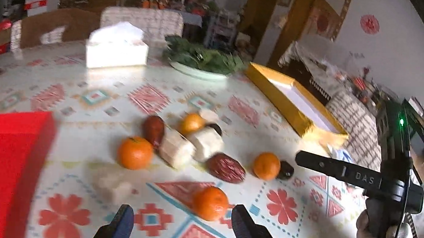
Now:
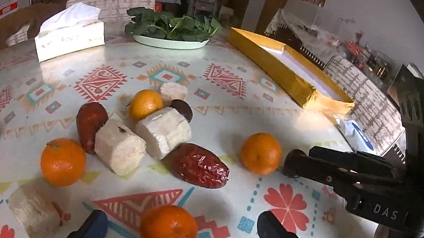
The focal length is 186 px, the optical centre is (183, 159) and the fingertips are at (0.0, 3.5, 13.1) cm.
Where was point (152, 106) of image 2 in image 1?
[197, 125]
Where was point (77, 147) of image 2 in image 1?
[149, 144]
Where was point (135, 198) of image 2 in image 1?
[184, 184]
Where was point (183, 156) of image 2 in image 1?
[219, 160]
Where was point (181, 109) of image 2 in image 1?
[216, 130]
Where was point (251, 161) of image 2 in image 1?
[258, 169]
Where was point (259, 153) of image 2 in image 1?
[265, 165]
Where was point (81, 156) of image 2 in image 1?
[150, 151]
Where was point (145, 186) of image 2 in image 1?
[190, 177]
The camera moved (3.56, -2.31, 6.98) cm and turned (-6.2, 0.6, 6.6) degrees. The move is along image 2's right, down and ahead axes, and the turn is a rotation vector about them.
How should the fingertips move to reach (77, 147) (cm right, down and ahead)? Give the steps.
In image 1: (149, 144)
Lens distortion: too large to triangulate
Estimated depth ≈ 11.6 cm
Right of the camera ≈ -7.5 cm
Down from the camera ≈ -0.9 cm
From the fingertips = (right, down, depth) − fingertips = (-7.5, -0.9, 11.6) − (0.0, 3.5, 13.1) = (-7.5, -4.4, -1.5) cm
Would the fingertips close on that exact spot? no
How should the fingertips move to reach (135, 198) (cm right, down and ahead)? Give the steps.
In image 1: (184, 184)
Lens distortion: small
Without the rotation = (184, 184) rotated by (6.2, -0.6, -6.6) degrees = (184, 164)
Disparity in x = 184 − 135 = 49 px
Pixels from centre = 184 − 183 = 1 px
Depth = (focal length × move right − pixels from centre × move ahead) / disparity = (186 × 3.56 − 1 × 6.98) / 49 = (662.16 − 6.98) / 49 = 655.18 / 49 = 13.4 cm
Right of the camera ≈ -3.6 cm
Down from the camera ≈ 2.9 cm
From the fingertips = (right, down, depth) − fingertips = (-3.6, 2.9, 13.4) − (0.0, 3.5, 13.1) = (-3.6, -0.6, 0.3) cm
Would the fingertips close on that exact spot? maybe
